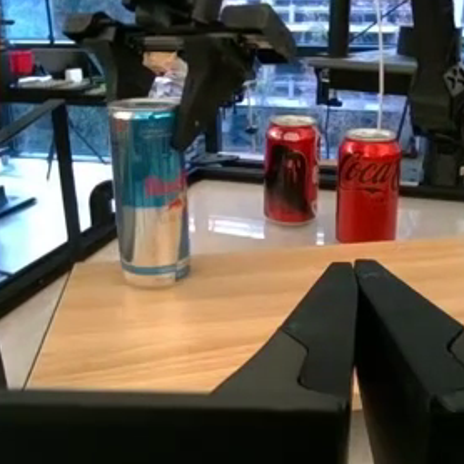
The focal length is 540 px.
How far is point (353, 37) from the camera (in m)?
1.201
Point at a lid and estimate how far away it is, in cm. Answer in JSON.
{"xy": [287, 119], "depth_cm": 62.3}
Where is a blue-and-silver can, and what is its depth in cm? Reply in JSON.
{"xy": [146, 161], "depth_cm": 34.9}
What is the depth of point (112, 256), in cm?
54.6
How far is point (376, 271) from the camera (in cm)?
10.1
